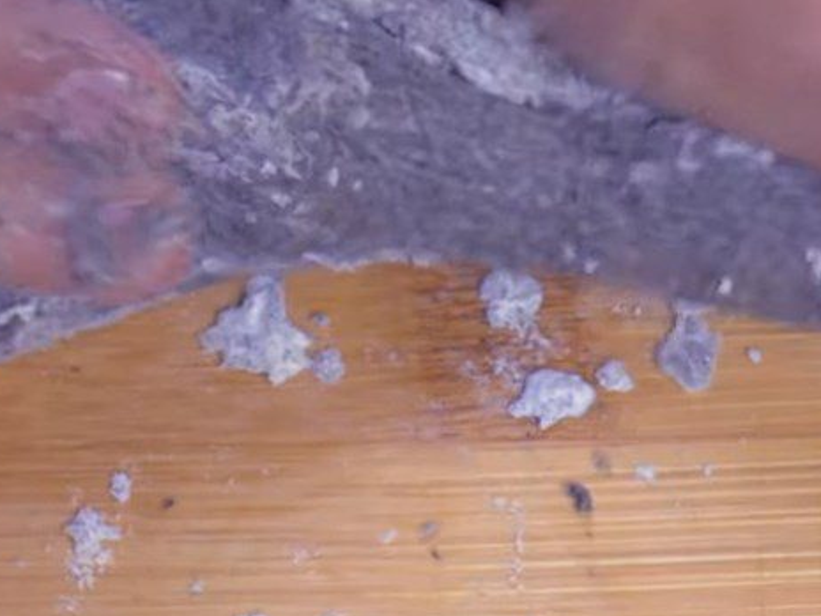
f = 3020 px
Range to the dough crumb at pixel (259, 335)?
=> Maybe 15 inches.
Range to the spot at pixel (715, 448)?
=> Maybe 15 inches.
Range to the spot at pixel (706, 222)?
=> Maybe 14 inches.
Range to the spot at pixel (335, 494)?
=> Maybe 15 inches.
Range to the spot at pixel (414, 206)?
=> Maybe 14 inches.
